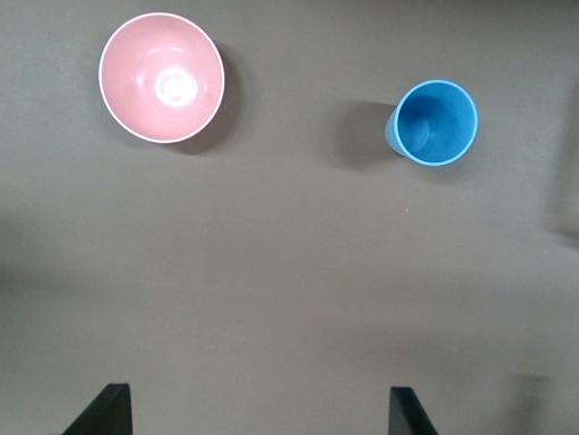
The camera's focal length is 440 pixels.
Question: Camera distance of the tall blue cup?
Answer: 524 millimeters from the camera.

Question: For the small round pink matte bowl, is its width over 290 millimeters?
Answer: No.

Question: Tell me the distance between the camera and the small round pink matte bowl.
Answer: About 515 millimeters from the camera.

